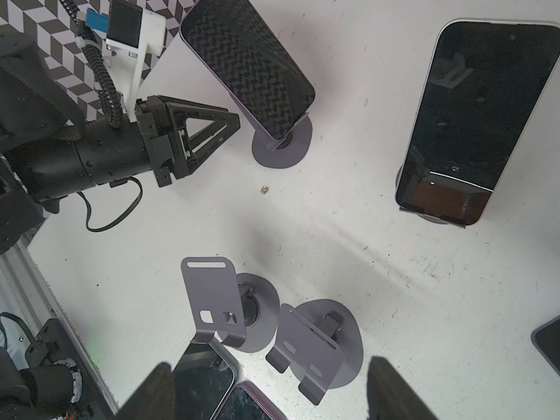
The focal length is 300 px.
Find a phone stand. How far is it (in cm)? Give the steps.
Location: (233, 299)
Edges: (230, 261), (230, 346)
Span in the image = 346 − 261 = 85 px
True span ≈ 8.3 cm
Distance from the camera = focal length × true span ÷ span in the image = 300 × 8.3 ÷ 85 = 29.3 cm
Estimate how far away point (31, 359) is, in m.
0.445
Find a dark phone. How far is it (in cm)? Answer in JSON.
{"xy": [491, 66], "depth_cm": 20.5}
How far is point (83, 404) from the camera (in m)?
0.077
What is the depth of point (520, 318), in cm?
26.7
